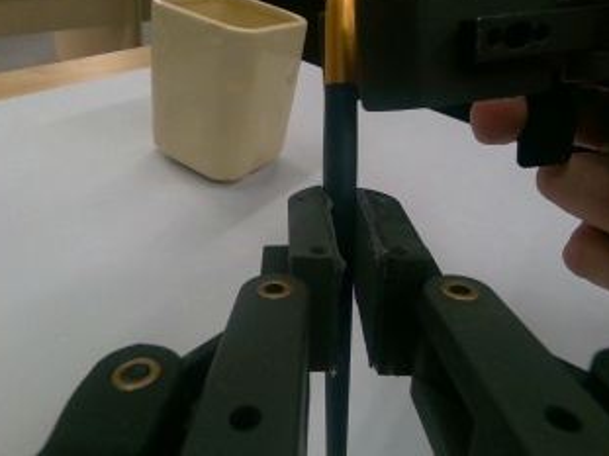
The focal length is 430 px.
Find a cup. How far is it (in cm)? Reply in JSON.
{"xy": [226, 40], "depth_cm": 24.8}
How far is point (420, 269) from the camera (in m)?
0.076
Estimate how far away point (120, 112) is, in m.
0.371
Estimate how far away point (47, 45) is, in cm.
223.5
